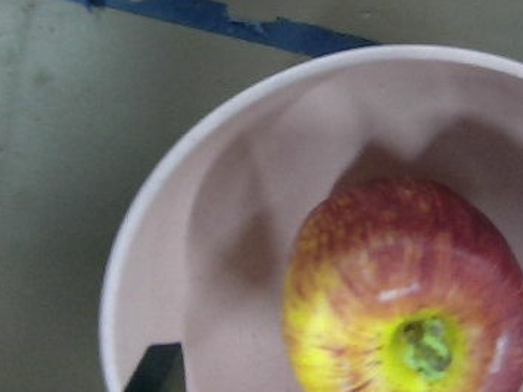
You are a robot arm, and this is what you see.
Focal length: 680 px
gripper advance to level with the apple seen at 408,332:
1.4 cm
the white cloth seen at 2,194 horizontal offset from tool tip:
no white cloth visible
